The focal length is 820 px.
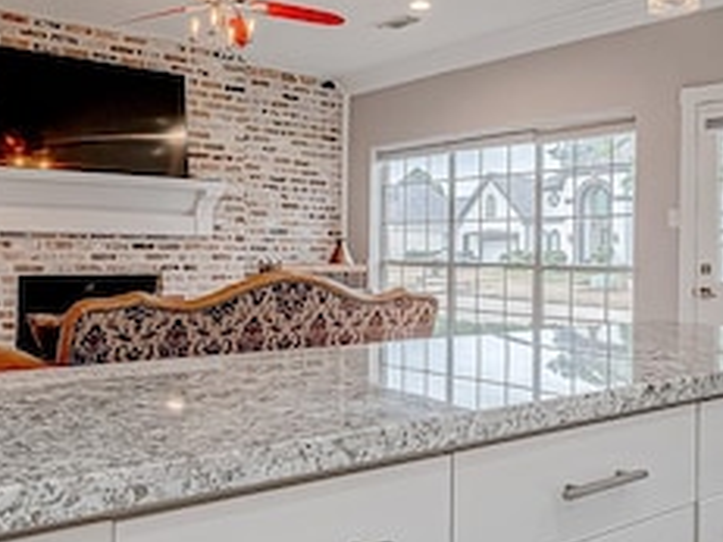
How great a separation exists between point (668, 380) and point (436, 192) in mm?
5219

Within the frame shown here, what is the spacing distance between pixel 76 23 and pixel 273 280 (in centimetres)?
340

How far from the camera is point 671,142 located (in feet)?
15.7

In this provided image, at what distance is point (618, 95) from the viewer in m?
5.06

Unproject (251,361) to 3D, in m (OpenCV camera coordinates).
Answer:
(-0.21, 0.16, 1.52)

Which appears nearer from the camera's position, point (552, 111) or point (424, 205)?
point (552, 111)

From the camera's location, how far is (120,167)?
5.38m

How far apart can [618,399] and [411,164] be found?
551 centimetres

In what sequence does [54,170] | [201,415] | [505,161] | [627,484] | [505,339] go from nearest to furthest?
[201,415] → [627,484] → [505,339] → [54,170] → [505,161]

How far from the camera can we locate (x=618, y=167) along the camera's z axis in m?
5.25

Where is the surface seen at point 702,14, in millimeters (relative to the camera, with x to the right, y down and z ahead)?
(1885, -1437, 4608)

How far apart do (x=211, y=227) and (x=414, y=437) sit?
203 inches

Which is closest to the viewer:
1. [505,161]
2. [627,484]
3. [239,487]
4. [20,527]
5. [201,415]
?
[20,527]

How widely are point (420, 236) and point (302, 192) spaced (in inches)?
40.7

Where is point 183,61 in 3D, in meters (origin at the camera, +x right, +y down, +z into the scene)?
(-1.29, -1.51, 5.79)

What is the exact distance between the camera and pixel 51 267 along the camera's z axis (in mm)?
5184

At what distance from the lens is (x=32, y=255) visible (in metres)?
5.10

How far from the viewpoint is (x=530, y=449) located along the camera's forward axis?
1.15 meters

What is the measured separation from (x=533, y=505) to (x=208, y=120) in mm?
5241

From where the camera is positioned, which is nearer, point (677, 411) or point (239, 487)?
point (239, 487)

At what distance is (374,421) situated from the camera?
98cm

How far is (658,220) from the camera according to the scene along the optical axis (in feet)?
16.2
